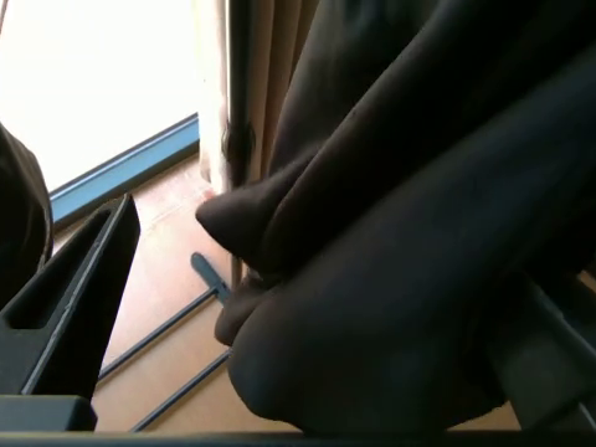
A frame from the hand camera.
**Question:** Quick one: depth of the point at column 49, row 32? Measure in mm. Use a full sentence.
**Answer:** The point at column 49, row 32 has a depth from the camera of 818 mm.

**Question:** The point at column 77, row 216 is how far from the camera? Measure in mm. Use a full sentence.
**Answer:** The point at column 77, row 216 is at a depth of 1152 mm.

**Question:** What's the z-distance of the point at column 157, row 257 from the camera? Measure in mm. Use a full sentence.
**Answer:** In camera coordinates, the point at column 157, row 257 has a depth of 1184 mm.

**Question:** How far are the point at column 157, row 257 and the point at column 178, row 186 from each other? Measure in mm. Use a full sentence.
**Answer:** The distance separating the point at column 157, row 257 and the point at column 178, row 186 is roughly 244 mm.

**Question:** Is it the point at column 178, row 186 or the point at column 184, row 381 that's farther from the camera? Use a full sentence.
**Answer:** Of the point at column 178, row 186 and the point at column 184, row 381, the more remote from the camera is the point at column 178, row 186.

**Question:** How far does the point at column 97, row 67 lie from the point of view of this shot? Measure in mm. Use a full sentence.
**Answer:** The picture puts the point at column 97, row 67 at a depth of 962 mm.

